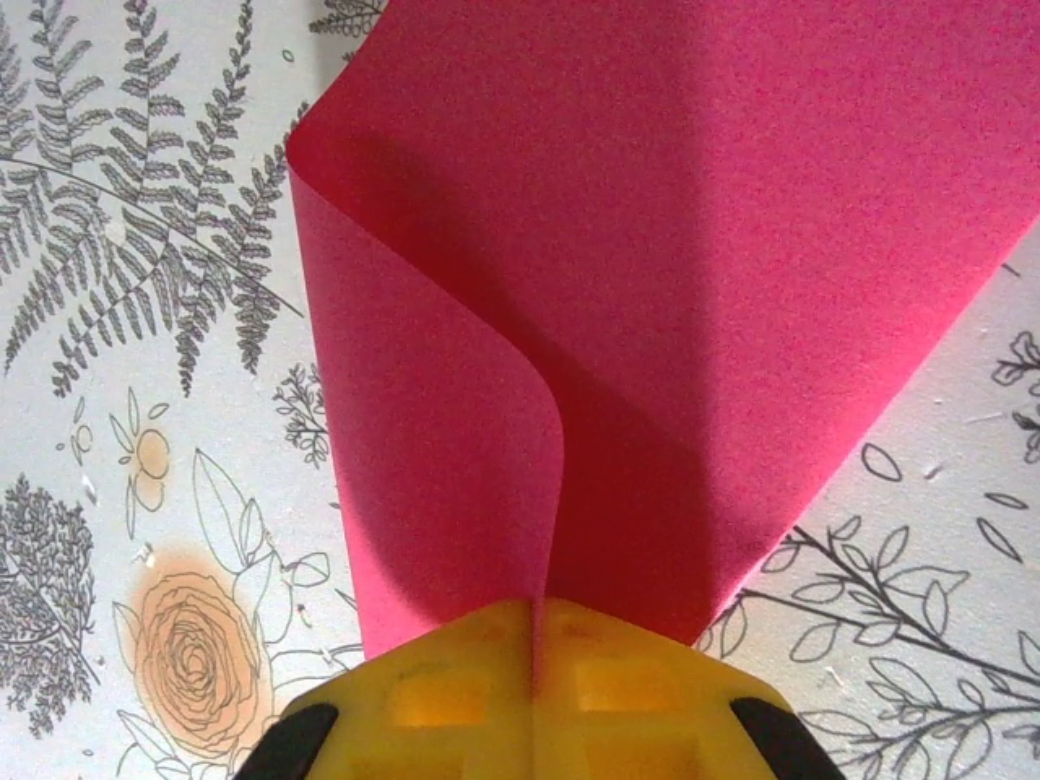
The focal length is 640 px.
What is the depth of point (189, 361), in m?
0.127
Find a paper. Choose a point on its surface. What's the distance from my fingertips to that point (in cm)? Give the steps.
Where the fingertips would meet: at (532, 631), depth ≈ 9.3 cm
Paper: at (650, 277), depth ≈ 8.2 cm
Forward = object depth − fingertip depth = 8.2 − 9.3 = -1.1 cm
Right of the fingertips ≈ 1.5 cm
Down from the fingertips ≈ -5.0 cm
Straight-line distance = √(forward² + right² + down²) = √((-1.1)² + 1.5² + (-5.0)²) = 5.3 cm
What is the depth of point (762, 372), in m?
0.077
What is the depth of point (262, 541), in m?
0.120
